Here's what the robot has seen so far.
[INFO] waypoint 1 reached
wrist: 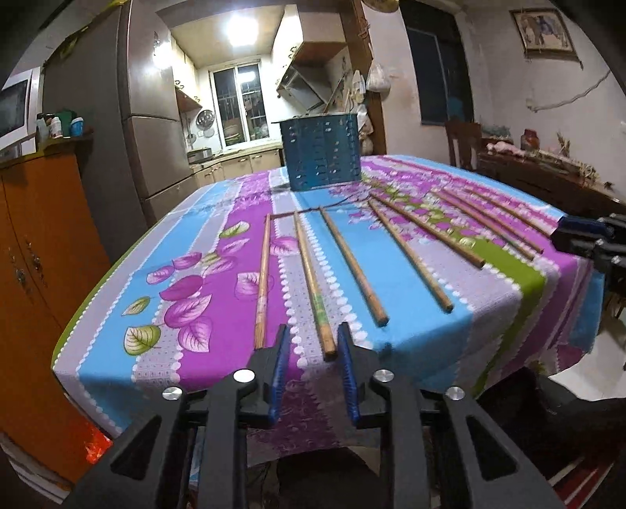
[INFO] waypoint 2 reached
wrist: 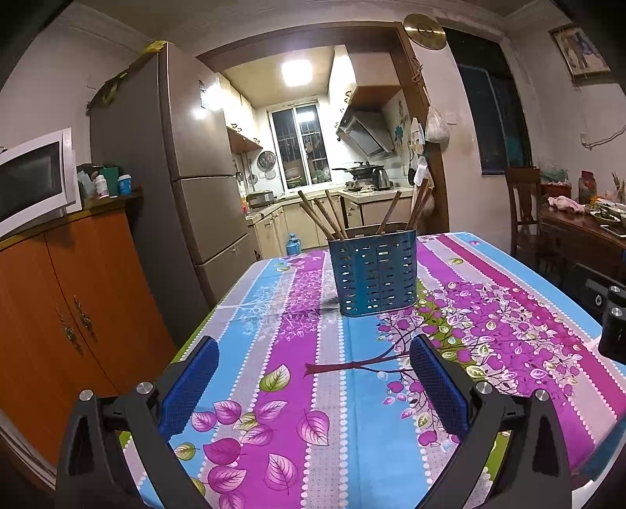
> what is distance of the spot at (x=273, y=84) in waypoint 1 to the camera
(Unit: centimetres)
285 cm
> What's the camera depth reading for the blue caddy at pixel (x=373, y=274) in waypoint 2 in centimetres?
39 cm
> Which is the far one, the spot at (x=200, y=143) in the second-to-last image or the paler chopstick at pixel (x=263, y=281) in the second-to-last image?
the spot at (x=200, y=143) in the second-to-last image
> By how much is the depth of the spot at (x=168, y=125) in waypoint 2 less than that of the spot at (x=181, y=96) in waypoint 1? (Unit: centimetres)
114 cm
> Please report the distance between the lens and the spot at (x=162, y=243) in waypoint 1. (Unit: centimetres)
32 cm
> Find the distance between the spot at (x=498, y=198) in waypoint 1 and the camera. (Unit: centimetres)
32 cm
